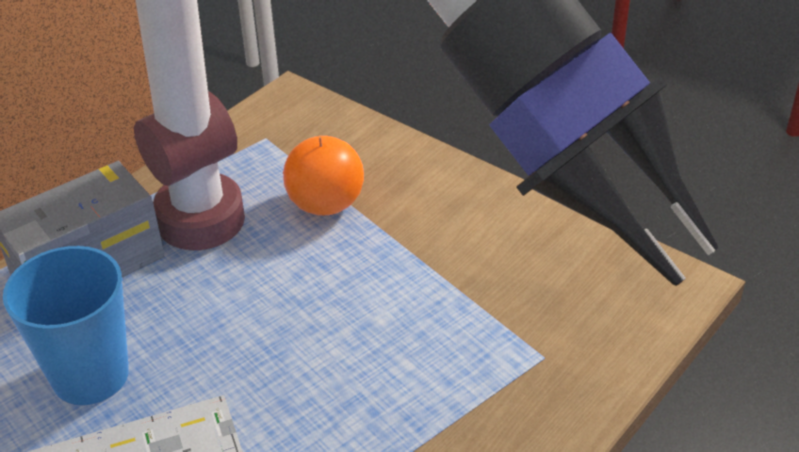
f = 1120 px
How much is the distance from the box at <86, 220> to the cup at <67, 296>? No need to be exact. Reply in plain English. Around 8 centimeters.
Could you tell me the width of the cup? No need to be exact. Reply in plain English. I'd say 8 centimeters.
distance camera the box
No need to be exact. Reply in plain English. 96 centimeters from the camera.
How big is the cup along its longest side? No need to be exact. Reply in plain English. Roughly 13 centimeters at its longest.
